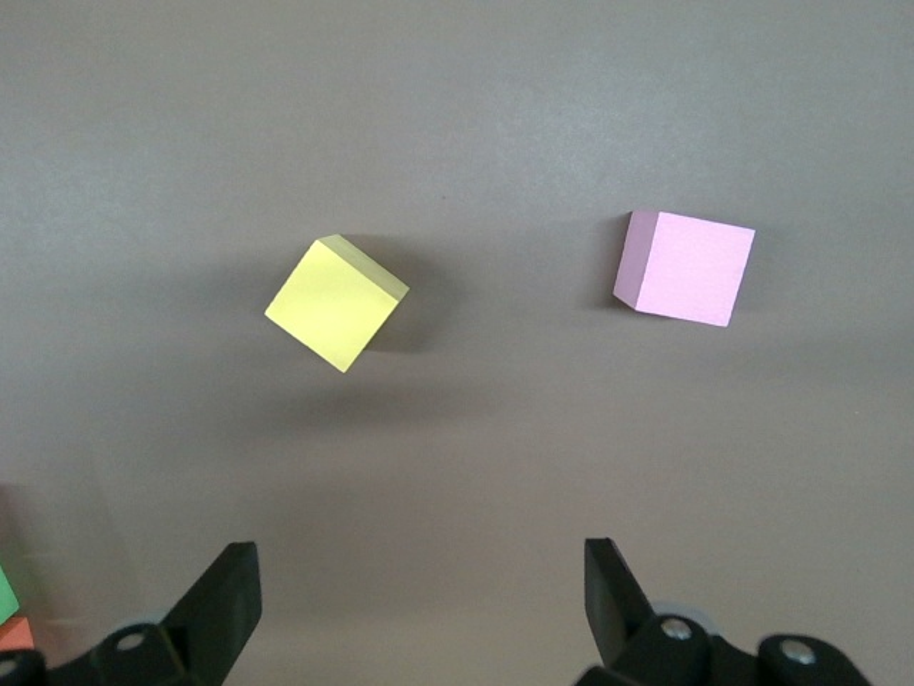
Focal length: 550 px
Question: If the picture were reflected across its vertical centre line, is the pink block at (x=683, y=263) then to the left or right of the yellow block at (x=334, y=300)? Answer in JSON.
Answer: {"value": "left"}

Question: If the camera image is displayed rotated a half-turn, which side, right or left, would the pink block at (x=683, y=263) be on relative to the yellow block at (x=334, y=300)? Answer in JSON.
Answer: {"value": "left"}

